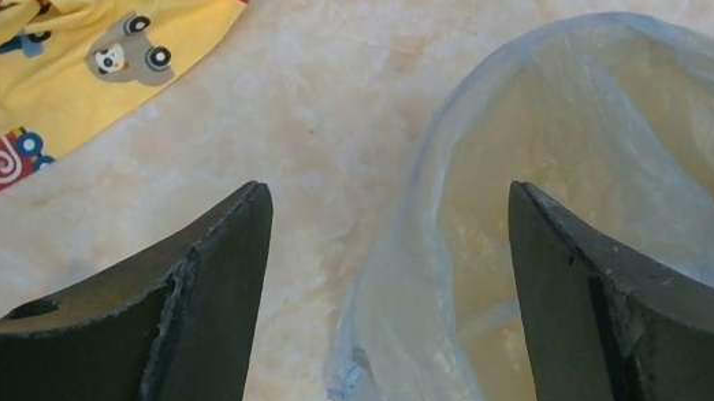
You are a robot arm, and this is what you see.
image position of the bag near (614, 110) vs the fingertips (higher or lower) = higher
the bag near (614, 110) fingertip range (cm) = 17.4
